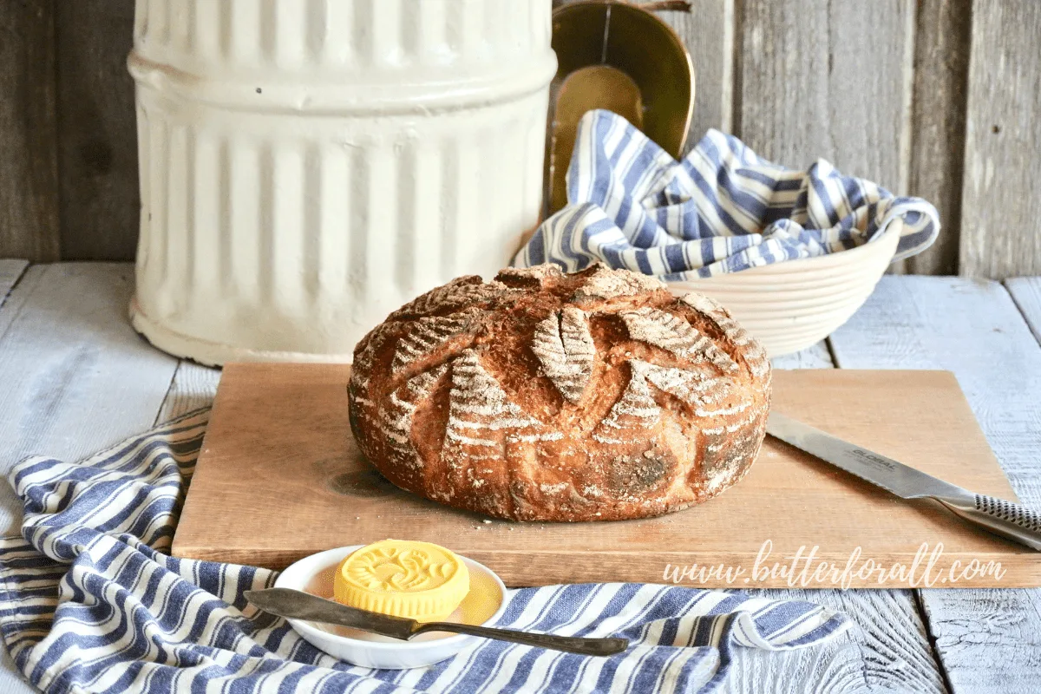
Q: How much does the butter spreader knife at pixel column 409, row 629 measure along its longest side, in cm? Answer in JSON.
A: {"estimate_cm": 18.2}
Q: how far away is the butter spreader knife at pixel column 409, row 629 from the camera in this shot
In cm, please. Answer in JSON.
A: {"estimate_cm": 88.4}
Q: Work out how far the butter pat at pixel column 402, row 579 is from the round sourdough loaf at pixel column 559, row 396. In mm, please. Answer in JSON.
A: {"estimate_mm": 137}
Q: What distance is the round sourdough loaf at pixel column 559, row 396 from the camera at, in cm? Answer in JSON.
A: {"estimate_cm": 98.3}
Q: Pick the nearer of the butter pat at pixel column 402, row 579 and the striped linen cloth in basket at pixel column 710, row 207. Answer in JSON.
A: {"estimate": "butter pat"}
